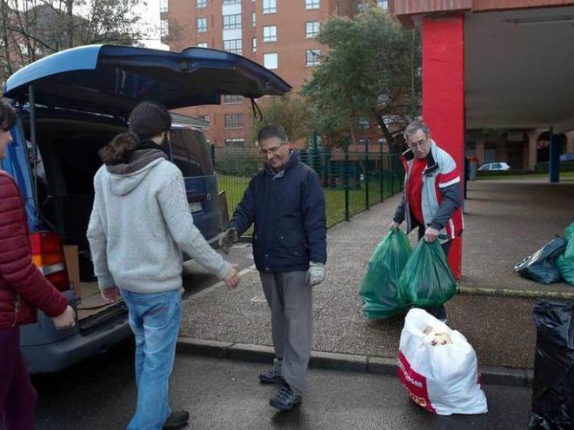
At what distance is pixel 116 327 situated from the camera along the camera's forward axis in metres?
3.70

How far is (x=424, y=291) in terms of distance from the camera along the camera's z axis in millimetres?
4148

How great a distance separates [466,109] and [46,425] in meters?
17.3

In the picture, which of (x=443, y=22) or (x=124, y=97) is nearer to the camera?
(x=124, y=97)

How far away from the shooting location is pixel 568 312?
293cm

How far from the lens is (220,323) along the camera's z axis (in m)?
5.01

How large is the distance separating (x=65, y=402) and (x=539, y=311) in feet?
10.2

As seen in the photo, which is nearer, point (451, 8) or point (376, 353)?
point (376, 353)

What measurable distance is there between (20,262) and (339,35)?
30.1 meters

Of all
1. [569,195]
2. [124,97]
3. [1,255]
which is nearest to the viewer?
[1,255]

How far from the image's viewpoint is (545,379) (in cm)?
297

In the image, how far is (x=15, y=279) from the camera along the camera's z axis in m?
2.10

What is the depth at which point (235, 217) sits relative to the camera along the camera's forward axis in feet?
11.6

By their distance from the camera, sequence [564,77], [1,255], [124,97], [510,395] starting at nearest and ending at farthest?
[1,255], [510,395], [124,97], [564,77]

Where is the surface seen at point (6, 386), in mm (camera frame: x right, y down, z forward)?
(-1153, 705, 2217)

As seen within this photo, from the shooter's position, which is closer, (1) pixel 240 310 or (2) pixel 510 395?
(2) pixel 510 395

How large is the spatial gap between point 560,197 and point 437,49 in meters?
14.4

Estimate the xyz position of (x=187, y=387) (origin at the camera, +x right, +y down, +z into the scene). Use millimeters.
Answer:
(-718, 1250, 3854)

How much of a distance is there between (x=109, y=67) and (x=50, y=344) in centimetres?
184

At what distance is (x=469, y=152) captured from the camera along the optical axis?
173ft

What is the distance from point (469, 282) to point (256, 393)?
3311 millimetres

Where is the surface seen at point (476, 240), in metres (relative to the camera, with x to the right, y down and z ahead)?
(3.29, 0.44, 9.13)

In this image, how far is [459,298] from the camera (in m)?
5.54
